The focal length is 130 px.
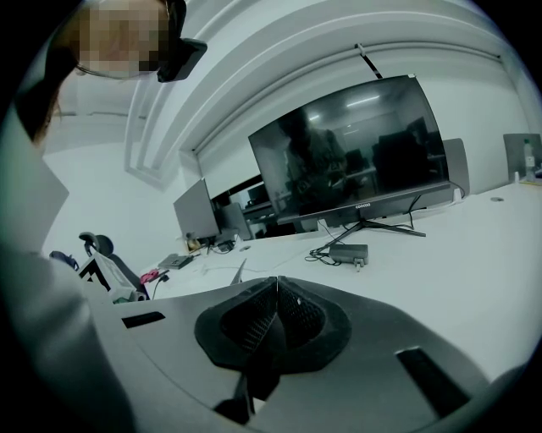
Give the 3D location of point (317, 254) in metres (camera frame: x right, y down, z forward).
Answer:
(0.121, 0.116, 0.368)

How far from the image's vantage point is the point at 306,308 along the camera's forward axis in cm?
6.3

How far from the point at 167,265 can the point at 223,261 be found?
51.9cm

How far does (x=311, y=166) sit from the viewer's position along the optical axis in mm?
368

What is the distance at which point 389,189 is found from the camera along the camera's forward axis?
0.936ft

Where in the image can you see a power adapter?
[349, 252]

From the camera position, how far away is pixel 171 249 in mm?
1450

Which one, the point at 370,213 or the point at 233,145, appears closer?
the point at 370,213

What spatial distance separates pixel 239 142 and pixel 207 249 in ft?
2.811

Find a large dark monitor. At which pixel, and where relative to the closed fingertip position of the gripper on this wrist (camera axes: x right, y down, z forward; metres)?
[356, 161], offset (0.228, -0.210, 0.200)

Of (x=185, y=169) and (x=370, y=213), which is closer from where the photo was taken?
(x=370, y=213)

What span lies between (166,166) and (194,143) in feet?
1.971

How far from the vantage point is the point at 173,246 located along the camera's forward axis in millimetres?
1476

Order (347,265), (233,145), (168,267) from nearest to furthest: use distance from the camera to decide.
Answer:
(347,265) → (168,267) → (233,145)

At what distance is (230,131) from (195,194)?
62.5 cm

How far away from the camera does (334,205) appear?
37.5 centimetres

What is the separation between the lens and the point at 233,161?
99.6 cm

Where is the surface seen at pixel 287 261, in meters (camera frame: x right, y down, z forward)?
(0.034, 0.146, 0.399)

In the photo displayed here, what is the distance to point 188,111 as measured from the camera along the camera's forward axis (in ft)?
2.599
